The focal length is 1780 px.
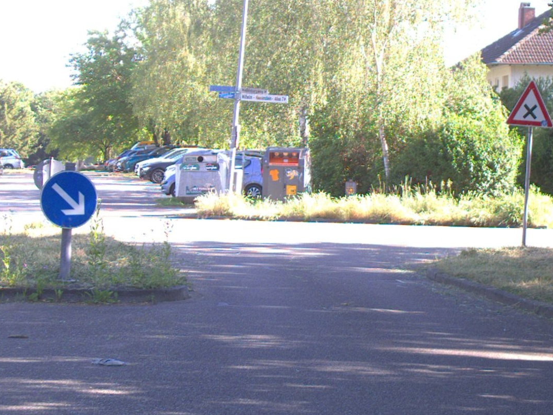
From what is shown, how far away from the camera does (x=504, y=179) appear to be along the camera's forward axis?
166 feet

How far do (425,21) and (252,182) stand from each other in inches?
306

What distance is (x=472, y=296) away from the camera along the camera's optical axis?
2097 cm

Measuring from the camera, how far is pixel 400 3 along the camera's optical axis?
50.9 m

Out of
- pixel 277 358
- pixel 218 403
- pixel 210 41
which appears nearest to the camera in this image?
pixel 218 403

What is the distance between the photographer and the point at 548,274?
2288 centimetres

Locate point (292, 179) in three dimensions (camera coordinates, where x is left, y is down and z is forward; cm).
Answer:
(-45, -79, 5102)

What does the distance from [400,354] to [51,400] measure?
3975 mm

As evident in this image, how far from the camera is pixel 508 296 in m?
20.8

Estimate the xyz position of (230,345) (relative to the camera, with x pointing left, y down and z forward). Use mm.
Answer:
(368, 1102, 14303)

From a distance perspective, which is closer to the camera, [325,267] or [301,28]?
[325,267]

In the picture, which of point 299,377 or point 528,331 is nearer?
point 299,377

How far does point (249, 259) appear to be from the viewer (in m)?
26.4

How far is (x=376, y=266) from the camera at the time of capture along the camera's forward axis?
26000 mm

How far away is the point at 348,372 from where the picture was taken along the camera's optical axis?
41.9 ft

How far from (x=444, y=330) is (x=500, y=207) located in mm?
29990

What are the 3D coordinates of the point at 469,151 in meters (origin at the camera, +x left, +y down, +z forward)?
(-5.47, -1.59, 50.54)

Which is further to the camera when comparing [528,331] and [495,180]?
[495,180]

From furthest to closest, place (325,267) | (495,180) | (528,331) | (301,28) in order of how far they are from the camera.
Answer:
(301,28) > (495,180) > (325,267) > (528,331)

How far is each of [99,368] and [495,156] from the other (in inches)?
1528

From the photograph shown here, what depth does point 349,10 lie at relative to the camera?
5049 cm

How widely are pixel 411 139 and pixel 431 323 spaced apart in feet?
119

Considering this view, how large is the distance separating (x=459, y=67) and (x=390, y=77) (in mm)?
6509
